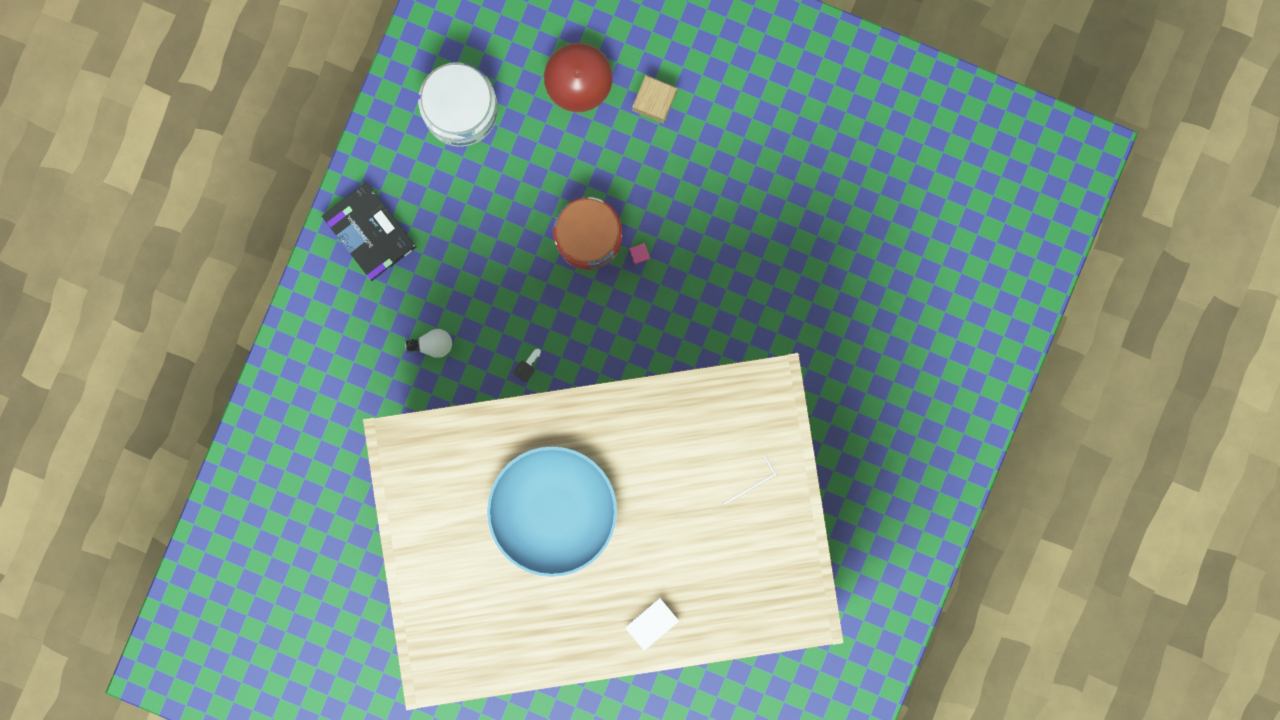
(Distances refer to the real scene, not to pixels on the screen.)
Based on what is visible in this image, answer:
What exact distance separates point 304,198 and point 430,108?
3.109 feet

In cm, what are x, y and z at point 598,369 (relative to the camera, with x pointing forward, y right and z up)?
(389.1, -4.8, -1.1)

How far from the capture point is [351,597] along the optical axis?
12.721 feet

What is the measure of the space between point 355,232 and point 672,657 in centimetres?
79.7

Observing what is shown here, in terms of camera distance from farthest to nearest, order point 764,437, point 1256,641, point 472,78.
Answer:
point 1256,641
point 472,78
point 764,437

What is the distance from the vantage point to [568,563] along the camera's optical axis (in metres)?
3.294

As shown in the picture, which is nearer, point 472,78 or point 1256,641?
point 472,78

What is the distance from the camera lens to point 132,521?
15.399 ft

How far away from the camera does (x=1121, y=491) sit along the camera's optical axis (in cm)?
469.7

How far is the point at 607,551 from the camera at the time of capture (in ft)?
10.877

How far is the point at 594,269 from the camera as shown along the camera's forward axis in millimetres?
3890

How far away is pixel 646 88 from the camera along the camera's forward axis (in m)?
3.867

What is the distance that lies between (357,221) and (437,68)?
0.203m

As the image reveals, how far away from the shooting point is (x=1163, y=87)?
4725 mm

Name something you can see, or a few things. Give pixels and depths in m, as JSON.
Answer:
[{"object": "hex key", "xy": [755, 485], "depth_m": 3.316}, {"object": "block", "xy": [639, 254], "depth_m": 3.879}]

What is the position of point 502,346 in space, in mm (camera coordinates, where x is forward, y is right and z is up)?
(3892, -159, 16)

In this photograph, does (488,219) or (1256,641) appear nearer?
(488,219)

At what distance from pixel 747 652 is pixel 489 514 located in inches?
11.39
